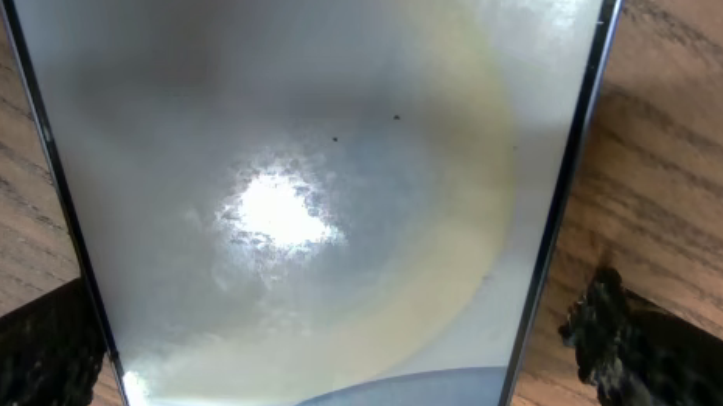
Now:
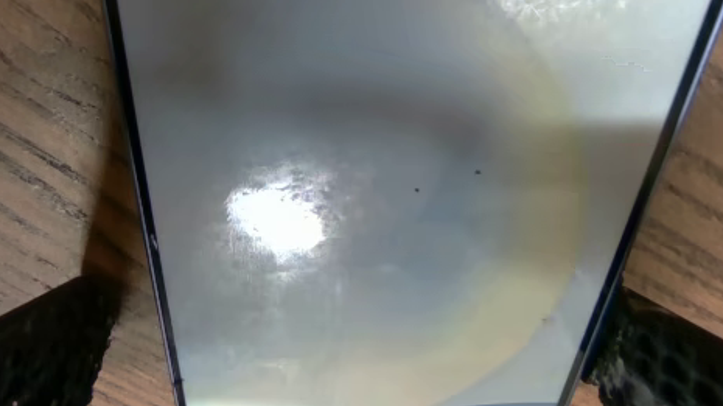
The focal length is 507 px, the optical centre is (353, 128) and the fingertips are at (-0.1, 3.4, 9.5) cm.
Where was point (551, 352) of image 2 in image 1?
[496, 311]
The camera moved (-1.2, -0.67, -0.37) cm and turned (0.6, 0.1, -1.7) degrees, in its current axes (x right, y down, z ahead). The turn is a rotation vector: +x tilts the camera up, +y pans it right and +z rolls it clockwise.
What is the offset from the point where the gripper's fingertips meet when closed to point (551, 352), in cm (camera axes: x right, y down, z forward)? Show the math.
In image 1: (496, 311)
Lens distortion: small
Corrected for the turn = (496, 311) rotated by (-0.6, -0.1, 1.7) degrees = (490, 321)
Disparity in x = 490 - 551 = -61 px
Pixels from centre = 490 - 353 = 137 px
Depth = (focal length * move right - pixels from centre * move ahead) / disparity = (507 * (-1.2) - 137 * (-0.37)) / (-61) = (-608.4 - (-50.69)) / (-61) = -557.71 / (-61) = 9.1 cm
Right of the camera = (x - centre x) * depth / focal length = (551 - 353) * 9.1 / 507 = 3.6 cm
Down from the camera = (y - centre y) * depth / focal length = (352 - 128) * 9.1 / 507 = 4.0 cm
From the fingertips = (right, down, depth) - fingertips = (3.6, 4.0, 9.1) - (-0.1, 3.4, 9.5) = (3.7, 0.6, -0.4) cm
Between the fingers? maybe
